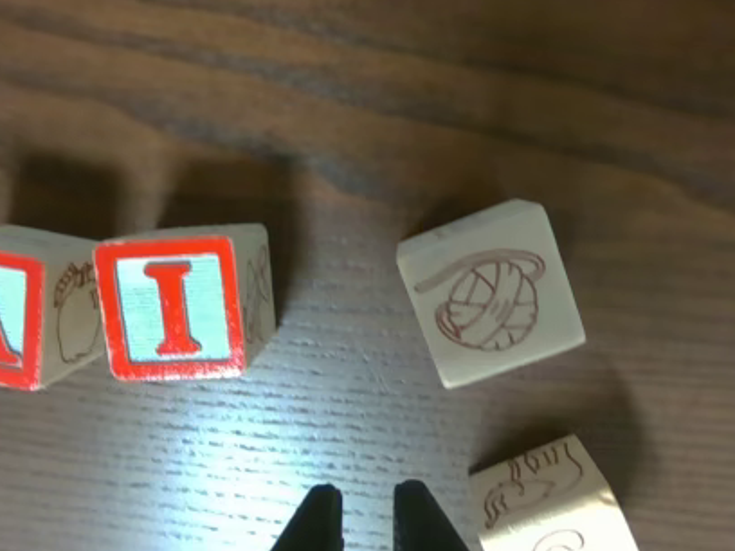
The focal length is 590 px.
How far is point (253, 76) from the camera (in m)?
0.138
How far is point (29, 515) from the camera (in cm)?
16.9
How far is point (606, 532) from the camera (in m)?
0.124
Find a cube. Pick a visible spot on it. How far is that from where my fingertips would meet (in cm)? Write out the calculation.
Where the fingertips would meet: at (359, 527), depth ≈ 9.5 cm
Cube: at (483, 272), depth ≈ 11.4 cm
Ahead = object depth − fingertip depth = 11.4 − 9.5 = 1.9 cm
Right of the fingertips ≈ 2.4 cm
Down from the fingertips ≈ -4.3 cm
Straight-line distance = √(ahead² + right² + down²) = √(1.9² + 2.4² + (-4.3)²) = 5.3 cm
